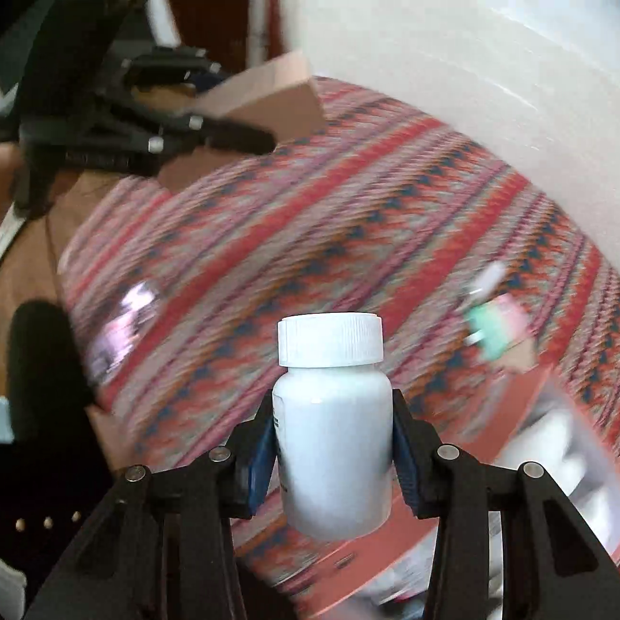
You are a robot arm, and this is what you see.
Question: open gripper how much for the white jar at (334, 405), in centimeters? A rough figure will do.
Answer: The white jar at (334, 405): about 3cm.

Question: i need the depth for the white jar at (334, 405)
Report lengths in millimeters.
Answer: Somewhere near 76mm.

